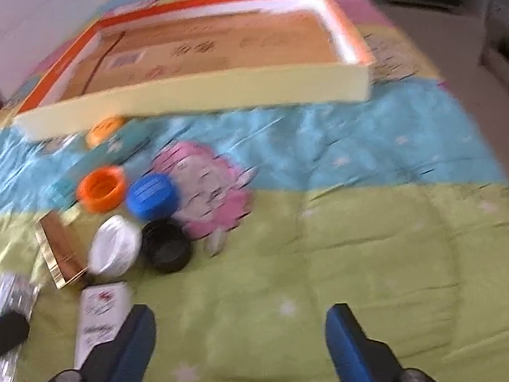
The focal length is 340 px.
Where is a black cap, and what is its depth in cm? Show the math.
Location: (166, 245)
Endpoints: (146, 258), (185, 232)
Span in the image = sqrt((185 - 146)**2 + (258 - 232)**2) = 47 px
Actual span ~ 2.4 cm
Depth = focal length * actual span / span in the image = 340 * 2.4 / 47 = 17.4 cm
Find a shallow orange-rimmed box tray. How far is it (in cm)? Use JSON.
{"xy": [234, 59], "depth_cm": 29.6}
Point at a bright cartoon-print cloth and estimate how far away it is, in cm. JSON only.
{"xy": [386, 207], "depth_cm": 17.8}
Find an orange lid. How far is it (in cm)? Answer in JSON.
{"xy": [101, 190], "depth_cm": 20.9}
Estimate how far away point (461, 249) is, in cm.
15.5
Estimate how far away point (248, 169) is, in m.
0.206
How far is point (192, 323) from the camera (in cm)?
15.2
